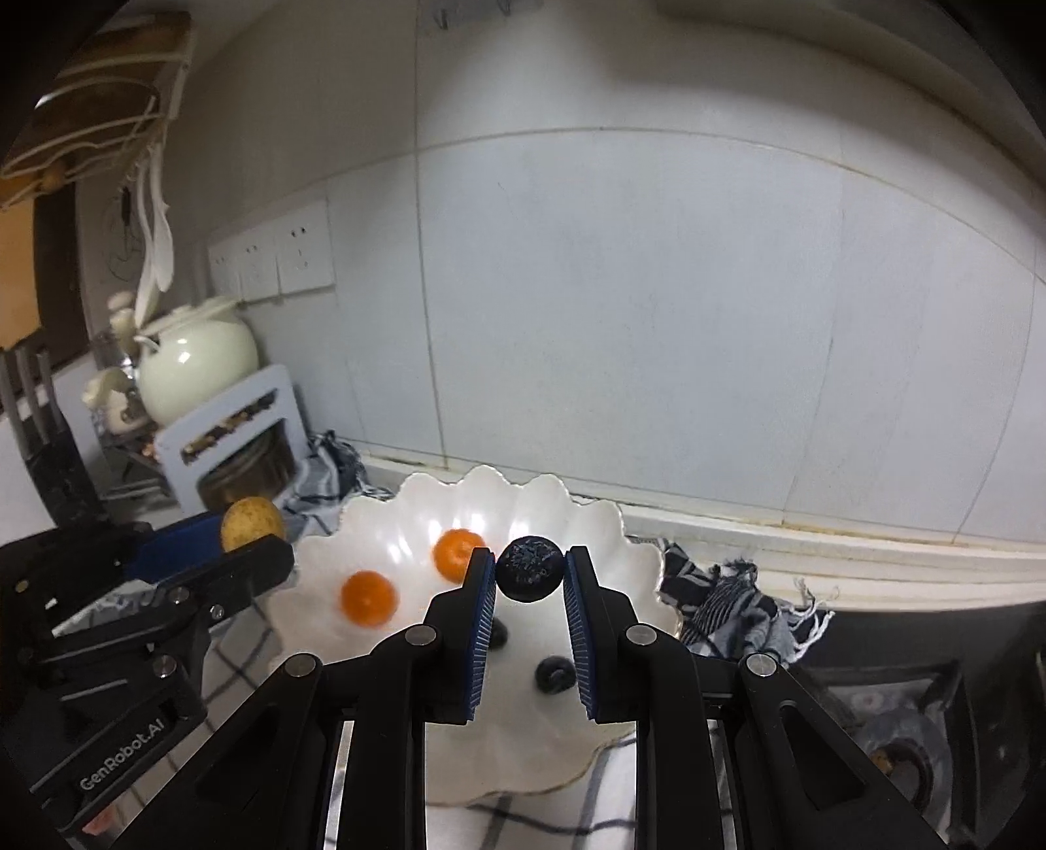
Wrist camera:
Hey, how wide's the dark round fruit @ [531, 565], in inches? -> 0.9
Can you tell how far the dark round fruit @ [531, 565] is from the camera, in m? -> 0.117
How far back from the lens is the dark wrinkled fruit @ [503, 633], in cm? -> 26.7
